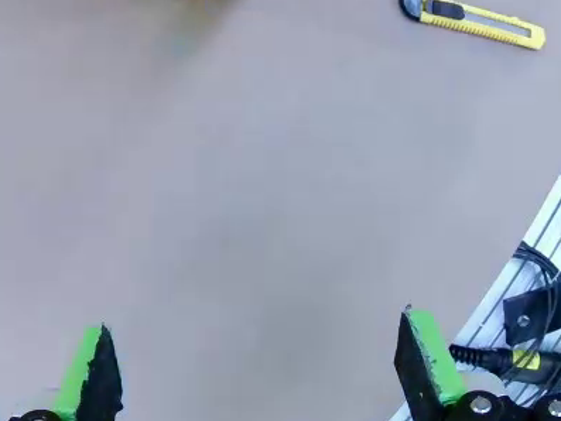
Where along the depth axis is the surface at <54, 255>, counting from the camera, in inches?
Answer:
About 16.5in from the camera.
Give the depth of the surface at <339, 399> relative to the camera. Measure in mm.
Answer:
The depth is 438mm.
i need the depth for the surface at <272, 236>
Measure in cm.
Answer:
42.4cm from the camera.
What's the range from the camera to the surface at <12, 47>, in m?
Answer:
0.401m or so.
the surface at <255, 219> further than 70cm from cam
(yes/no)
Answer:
no
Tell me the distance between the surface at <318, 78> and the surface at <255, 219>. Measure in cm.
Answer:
Roughly 12.9cm.
